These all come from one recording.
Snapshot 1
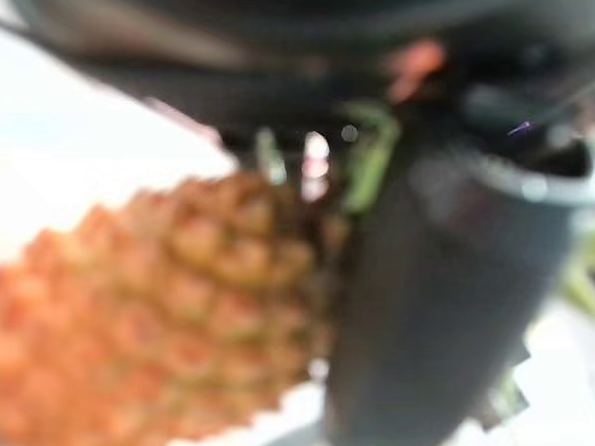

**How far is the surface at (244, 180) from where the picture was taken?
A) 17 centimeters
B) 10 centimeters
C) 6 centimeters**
B

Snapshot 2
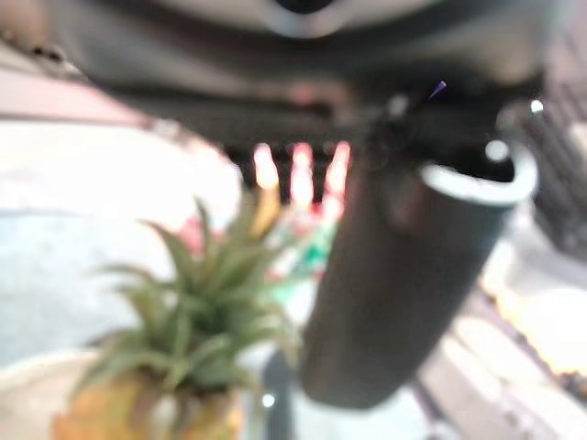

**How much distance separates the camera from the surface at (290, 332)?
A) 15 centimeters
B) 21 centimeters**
A

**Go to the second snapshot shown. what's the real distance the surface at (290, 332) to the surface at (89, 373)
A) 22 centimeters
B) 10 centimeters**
B

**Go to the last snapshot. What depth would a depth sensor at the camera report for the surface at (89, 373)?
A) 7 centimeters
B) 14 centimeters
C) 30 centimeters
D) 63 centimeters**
B

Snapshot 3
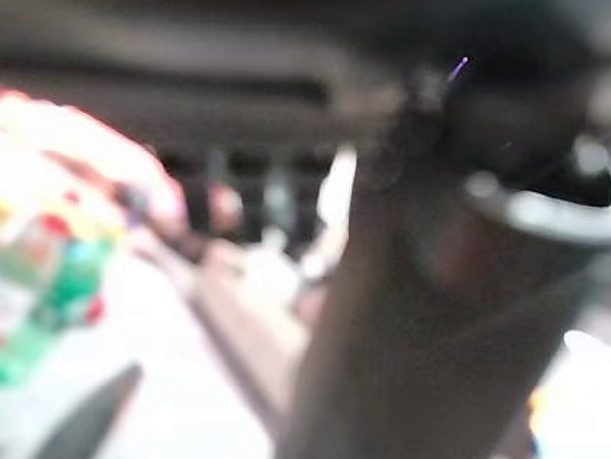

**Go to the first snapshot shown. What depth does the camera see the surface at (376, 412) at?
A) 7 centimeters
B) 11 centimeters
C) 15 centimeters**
A

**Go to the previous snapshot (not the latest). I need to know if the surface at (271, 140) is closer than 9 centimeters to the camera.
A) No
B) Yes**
B

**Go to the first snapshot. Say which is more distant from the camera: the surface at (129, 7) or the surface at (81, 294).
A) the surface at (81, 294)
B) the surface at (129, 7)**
A

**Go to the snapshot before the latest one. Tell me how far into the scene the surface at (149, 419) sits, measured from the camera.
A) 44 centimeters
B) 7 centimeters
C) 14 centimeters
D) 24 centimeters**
C

